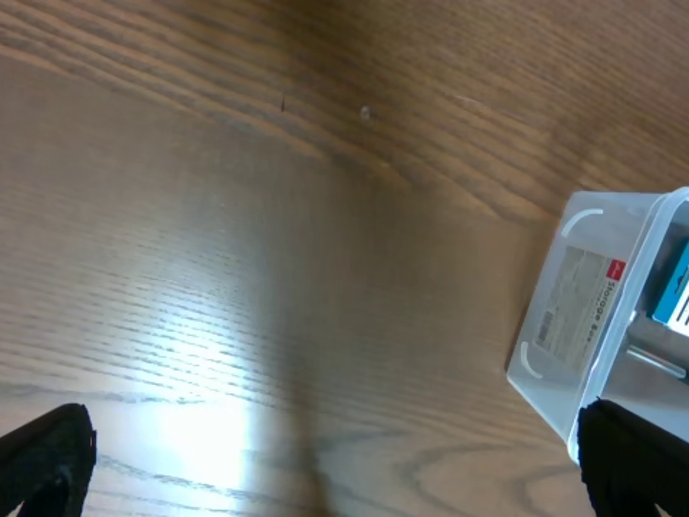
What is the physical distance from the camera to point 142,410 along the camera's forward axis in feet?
1.045

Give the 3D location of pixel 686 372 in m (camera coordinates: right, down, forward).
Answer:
(0.319, 0.106, 0.422)

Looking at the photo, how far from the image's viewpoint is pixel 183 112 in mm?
284

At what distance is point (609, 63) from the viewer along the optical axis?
1.121 feet

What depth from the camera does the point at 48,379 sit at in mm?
300

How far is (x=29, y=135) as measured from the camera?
10.58 inches

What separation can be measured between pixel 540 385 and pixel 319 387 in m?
0.164

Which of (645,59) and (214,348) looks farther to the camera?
(645,59)

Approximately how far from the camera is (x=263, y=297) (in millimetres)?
321

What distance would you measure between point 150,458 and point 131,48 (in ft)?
0.881

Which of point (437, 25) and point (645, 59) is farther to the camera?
point (645, 59)

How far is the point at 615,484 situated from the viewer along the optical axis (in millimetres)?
74

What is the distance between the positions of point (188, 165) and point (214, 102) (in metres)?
0.042

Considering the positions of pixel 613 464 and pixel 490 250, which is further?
pixel 490 250

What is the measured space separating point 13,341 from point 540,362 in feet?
1.175

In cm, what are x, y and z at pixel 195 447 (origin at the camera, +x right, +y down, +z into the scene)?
(-10.6, 13.5, 33.4)

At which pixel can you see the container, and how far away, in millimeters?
[569, 323], 322 millimeters

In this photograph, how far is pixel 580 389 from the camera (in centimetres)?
28.0
